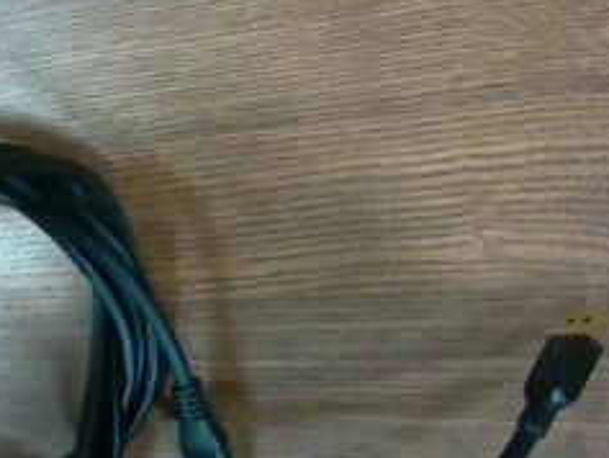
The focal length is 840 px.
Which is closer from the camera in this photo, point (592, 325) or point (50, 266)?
point (592, 325)

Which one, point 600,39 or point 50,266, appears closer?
point 600,39

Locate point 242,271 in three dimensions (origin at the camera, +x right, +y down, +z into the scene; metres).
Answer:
(-0.020, 0.013, 0.263)

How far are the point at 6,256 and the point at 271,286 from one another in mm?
94

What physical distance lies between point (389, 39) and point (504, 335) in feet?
0.299

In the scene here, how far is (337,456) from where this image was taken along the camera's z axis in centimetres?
26.0

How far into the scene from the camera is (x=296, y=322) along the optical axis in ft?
0.855

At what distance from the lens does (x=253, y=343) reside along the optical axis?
0.864 ft

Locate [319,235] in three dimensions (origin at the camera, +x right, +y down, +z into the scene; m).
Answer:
(0.003, 0.002, 0.258)

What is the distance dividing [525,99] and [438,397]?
88mm

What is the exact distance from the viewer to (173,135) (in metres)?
0.265

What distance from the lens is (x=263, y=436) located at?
0.866 ft

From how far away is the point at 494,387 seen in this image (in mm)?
252

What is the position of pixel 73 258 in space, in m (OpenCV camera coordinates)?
(-0.071, 0.009, 0.250)

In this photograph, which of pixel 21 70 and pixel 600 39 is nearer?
pixel 600 39

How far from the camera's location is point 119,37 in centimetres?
26.6

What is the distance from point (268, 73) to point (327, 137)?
0.027m

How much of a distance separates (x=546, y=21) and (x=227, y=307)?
12.3cm

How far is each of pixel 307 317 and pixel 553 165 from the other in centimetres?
8.2

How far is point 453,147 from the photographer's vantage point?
251 millimetres

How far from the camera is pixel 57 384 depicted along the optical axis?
0.275 m
